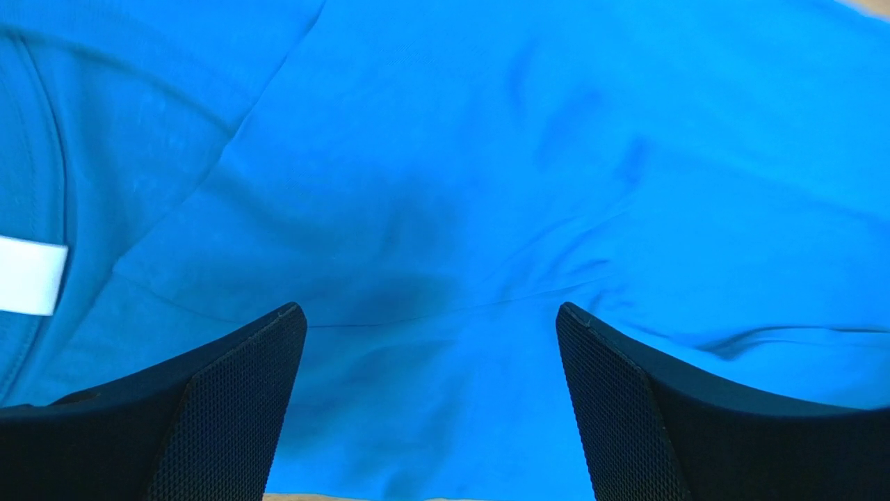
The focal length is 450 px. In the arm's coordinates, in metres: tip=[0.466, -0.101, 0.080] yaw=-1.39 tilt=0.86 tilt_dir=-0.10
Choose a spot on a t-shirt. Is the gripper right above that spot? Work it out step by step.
T-shirt: at (427, 168)
Going straight down, the gripper lands at: (396, 292)
Offset right in the picture ≈ 0.013 m
Offset up in the picture ≈ 0.056 m
Picture right, in the arm's axes = (cos(yaw), sin(yaw)) = (cos(-1.39), sin(-1.39)) = (0.180, -0.984)
Picture up, in the arm's axes = (-sin(yaw), cos(yaw)) = (0.984, 0.180)
Move = offset right × picture right + offset up × picture up = 0.013 × (0.180, -0.984) + 0.056 × (0.984, 0.180) = (0.057, -0.003) m
Target = tip + move = (0.466, -0.101) + (0.057, -0.003) = (0.523, -0.104) m
Length of the move = √(0.057² + (-0.003)²) = 0.057 m
Lined up (within 0.02 m)? 0.057 ≥ 0.02, so no
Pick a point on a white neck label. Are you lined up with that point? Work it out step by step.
White neck label: at (32, 259)
Going straight down, the gripper lands at: (396, 292)
Offset right in the picture ≈ -0.134 m
Offset up in the picture ≈ 0.017 m
Picture right, in the arm's axes = (cos(yaw), sin(yaw)) = (cos(-1.39), sin(-1.39)) = (0.180, -0.984)
Picture up, in the arm's axes = (-sin(yaw), cos(yaw)) = (0.984, 0.180)
Move = offset right × picture right + offset up × picture up = -0.134 × (0.180, -0.984) + 0.017 × (0.984, 0.180) = (-0.007, 0.135) m
Target = tip + move = (0.466, -0.101) + (-0.007, 0.135) = (0.459, 0.034) m
Length of the move = √((-0.007)² + 0.135²) = 0.135 m
Lined up (within 0.02 m)? 0.135 ≥ 0.02, so no
